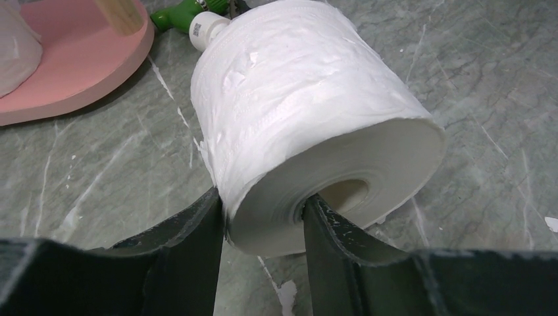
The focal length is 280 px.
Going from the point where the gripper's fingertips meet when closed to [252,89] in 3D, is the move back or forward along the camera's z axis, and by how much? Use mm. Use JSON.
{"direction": "back", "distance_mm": 30}

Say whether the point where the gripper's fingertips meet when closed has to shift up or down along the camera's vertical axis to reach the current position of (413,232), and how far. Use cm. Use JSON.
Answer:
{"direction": "down", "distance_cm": 3.1}

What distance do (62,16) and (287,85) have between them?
34.2cm

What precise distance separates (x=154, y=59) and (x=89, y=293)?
1.055 ft

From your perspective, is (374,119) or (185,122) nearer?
(374,119)

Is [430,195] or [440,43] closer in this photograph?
[430,195]

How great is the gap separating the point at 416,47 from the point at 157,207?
275 millimetres

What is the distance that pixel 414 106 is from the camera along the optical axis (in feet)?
0.359

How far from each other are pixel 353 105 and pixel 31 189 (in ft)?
0.910

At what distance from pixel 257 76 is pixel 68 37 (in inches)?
11.36

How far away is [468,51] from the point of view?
0.862 feet

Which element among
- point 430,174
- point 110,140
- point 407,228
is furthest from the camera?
point 110,140

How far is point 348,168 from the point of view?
12.0 cm

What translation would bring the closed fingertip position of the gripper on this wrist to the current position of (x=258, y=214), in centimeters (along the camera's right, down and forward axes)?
(-0.2, 0.6, -2.9)

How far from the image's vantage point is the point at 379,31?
0.289 meters

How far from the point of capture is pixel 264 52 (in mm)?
126

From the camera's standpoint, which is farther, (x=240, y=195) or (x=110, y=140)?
(x=110, y=140)

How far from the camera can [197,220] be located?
0.095m

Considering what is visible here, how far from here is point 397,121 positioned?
10.4 cm

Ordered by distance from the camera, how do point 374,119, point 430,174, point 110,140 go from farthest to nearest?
point 110,140 → point 430,174 → point 374,119

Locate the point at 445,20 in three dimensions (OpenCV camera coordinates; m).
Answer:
(0.171, -0.143, 0.287)

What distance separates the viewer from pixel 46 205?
230 mm

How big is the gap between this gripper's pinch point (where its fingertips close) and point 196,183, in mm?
95

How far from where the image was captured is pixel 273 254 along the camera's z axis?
15.7 centimetres

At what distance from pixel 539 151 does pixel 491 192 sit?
5.4cm

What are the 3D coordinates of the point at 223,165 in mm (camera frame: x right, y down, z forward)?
(-23, 2, 120)

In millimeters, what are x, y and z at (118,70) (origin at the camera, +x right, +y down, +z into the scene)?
(-150, -83, 264)
